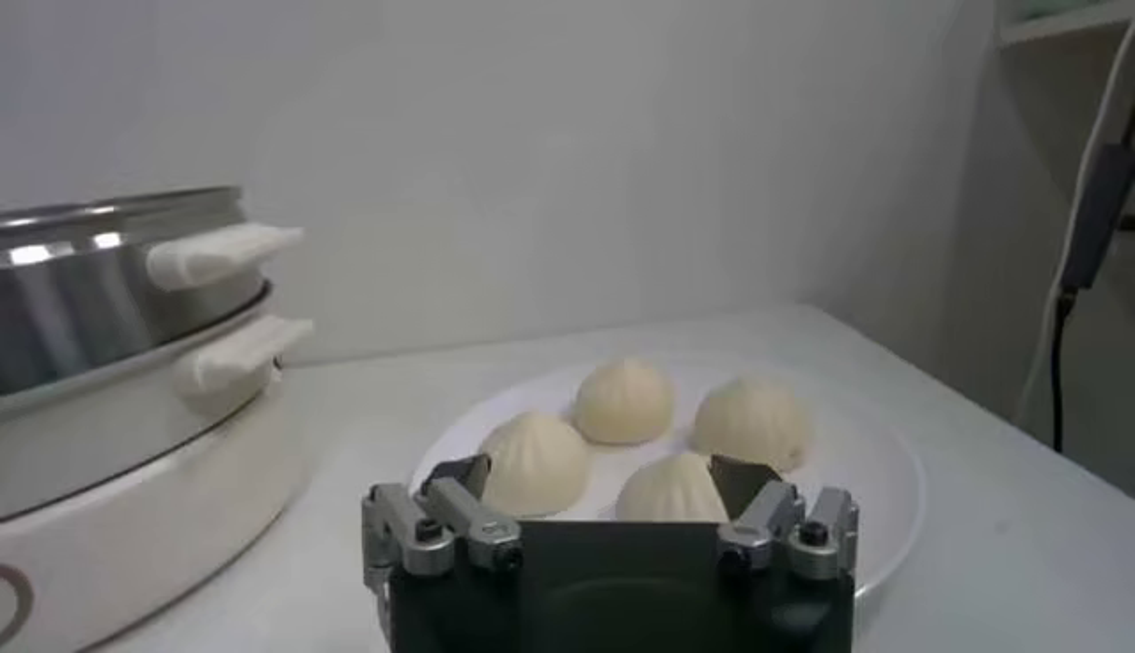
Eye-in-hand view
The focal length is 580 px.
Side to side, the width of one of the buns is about 75 millimetres.
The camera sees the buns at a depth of 431 millimetres.
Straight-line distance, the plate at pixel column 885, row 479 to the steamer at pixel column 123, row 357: 436 millimetres.
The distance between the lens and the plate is 357 millimetres.
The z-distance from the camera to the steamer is 295 millimetres.
